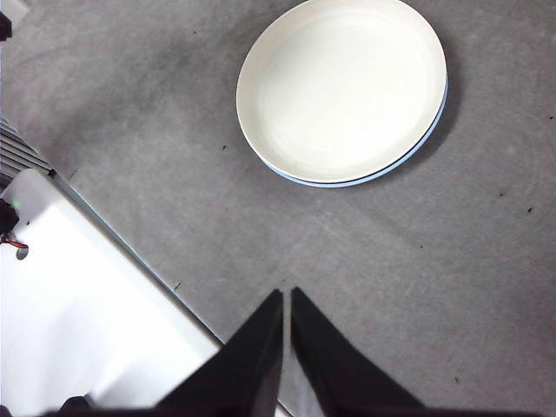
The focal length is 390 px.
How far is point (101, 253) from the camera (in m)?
0.44
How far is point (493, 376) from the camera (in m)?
0.29
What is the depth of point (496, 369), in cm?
29.4
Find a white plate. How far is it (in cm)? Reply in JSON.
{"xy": [342, 82], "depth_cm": 40.8}
